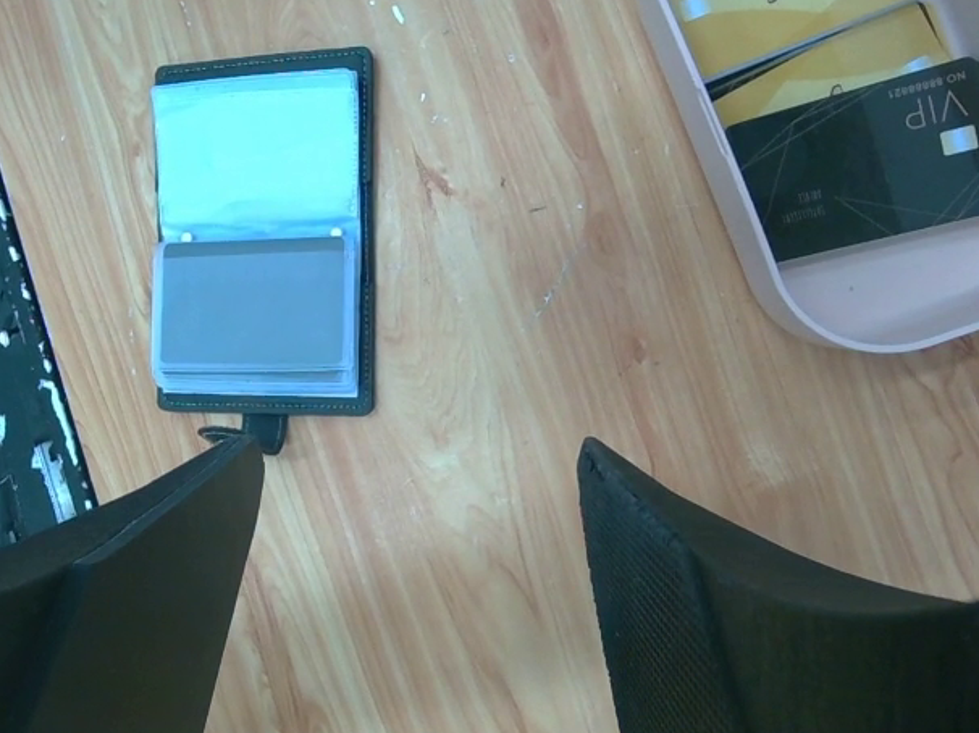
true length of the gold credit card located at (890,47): 3 inches
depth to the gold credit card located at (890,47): 10 inches
